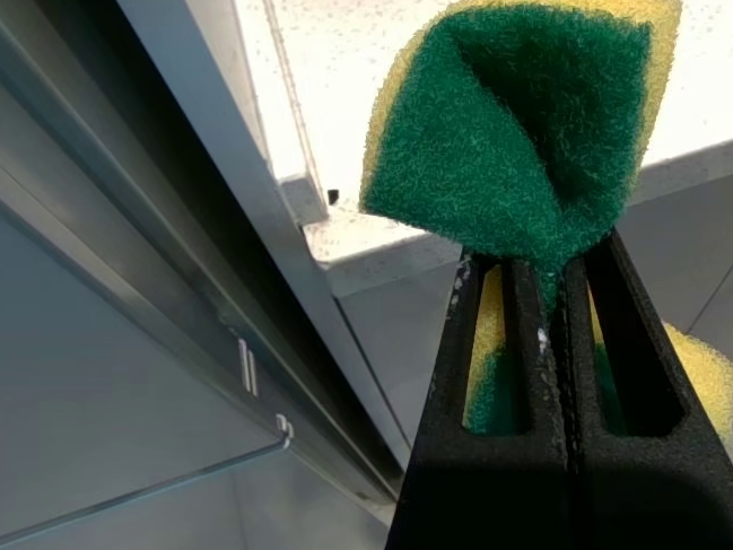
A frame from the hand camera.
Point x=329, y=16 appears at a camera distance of 40.6 centimetres.
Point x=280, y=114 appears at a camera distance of 34.6 centimetres.
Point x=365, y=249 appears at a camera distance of 35.4 centimetres.
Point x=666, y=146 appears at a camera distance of 34.5 centimetres.
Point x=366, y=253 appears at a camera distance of 35.7 centimetres.
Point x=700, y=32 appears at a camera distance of 37.0 centimetres.
